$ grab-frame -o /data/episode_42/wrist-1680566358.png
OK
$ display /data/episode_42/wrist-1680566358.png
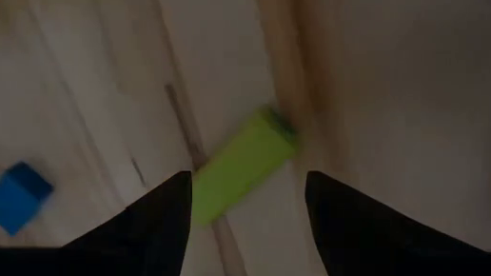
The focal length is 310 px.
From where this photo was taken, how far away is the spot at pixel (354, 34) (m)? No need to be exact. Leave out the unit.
0.11

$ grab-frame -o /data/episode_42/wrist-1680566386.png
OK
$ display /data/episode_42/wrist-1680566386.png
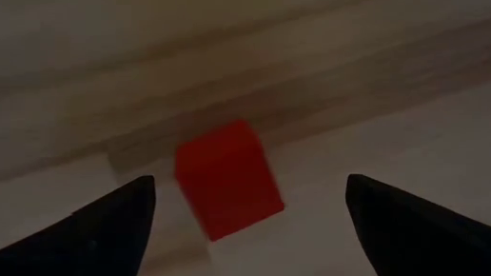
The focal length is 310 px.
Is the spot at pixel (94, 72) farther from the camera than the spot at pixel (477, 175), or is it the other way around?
spot at pixel (477, 175)

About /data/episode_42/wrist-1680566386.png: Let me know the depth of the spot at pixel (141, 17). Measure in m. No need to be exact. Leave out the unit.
0.11

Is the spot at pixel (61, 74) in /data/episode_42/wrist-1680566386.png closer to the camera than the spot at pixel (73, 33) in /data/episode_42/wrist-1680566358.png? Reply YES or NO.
YES

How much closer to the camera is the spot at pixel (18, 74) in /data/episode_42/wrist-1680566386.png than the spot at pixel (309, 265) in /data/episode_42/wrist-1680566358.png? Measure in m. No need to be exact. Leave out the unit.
0.07

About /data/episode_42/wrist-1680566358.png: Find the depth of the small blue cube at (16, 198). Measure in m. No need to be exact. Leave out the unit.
0.19

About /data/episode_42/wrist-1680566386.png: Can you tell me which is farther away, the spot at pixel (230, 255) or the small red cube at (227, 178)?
spot at pixel (230, 255)

